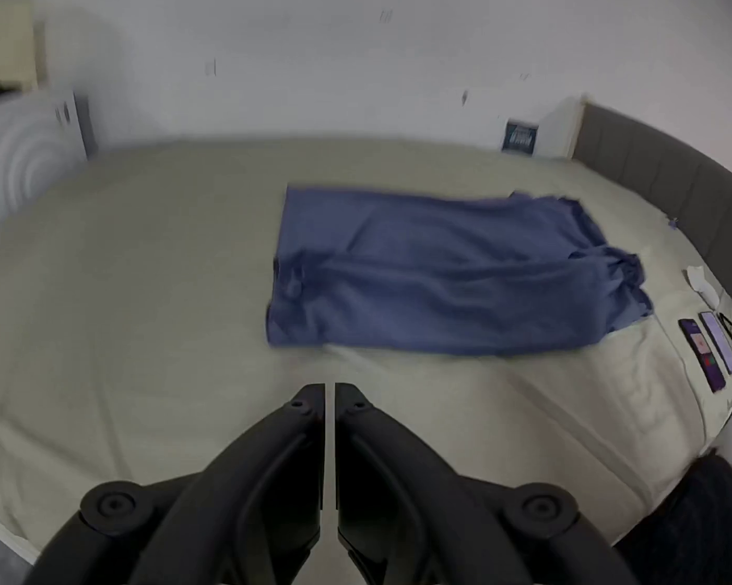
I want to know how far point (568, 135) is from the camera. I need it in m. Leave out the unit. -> 1.073
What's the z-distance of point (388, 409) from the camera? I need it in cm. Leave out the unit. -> 23.1
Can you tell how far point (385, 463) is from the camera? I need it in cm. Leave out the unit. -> 6.9
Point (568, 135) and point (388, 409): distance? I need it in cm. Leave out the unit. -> 151.0
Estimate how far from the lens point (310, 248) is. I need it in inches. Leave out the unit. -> 14.6
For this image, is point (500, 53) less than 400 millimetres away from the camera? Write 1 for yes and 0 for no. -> 0
